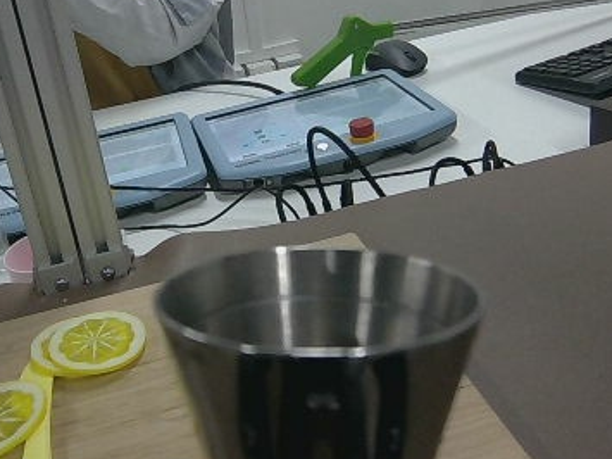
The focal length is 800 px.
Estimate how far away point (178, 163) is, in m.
0.951
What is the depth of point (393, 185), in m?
0.859
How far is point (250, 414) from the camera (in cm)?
12.9
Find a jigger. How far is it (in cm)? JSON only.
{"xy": [323, 358], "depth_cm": 12.4}
